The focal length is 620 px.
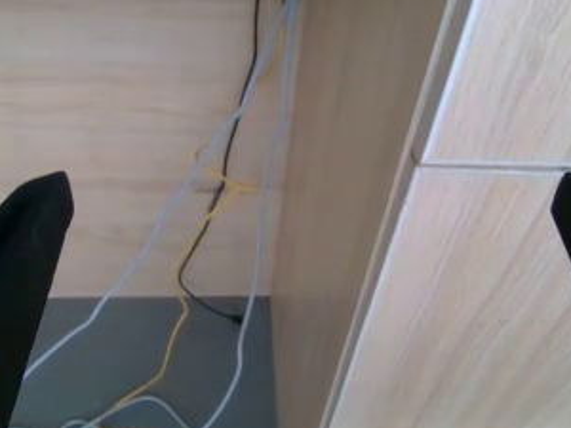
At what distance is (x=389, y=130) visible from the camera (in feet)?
1.488

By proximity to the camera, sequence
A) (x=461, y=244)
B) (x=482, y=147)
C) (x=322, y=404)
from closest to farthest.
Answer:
(x=482, y=147), (x=461, y=244), (x=322, y=404)

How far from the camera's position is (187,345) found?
1217mm

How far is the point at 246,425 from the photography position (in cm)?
113.3

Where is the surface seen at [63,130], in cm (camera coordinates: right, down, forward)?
(-34.9, -12.8, 97.7)

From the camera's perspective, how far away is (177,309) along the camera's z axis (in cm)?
126.4

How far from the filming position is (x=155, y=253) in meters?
1.195

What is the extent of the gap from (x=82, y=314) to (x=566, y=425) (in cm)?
90.2

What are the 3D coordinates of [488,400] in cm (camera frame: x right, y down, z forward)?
(21.2, 19.7, 65.8)

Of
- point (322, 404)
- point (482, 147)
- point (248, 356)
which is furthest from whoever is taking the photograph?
point (248, 356)

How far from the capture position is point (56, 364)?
1176 mm

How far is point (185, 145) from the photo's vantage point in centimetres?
100.5

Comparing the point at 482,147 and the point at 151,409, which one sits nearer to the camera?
the point at 482,147

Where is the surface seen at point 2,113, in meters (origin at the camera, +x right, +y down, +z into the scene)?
(-0.433, -0.152, 0.948)

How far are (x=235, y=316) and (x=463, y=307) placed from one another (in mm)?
773

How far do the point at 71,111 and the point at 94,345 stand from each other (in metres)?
0.488

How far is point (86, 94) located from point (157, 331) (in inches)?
20.19

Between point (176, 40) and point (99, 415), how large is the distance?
68.1 centimetres

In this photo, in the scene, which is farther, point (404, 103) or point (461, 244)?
point (461, 244)

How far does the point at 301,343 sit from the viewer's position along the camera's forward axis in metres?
0.841

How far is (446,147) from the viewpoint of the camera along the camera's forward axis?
0.404m

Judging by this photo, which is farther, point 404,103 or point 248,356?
point 248,356

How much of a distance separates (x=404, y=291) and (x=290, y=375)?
49.5cm
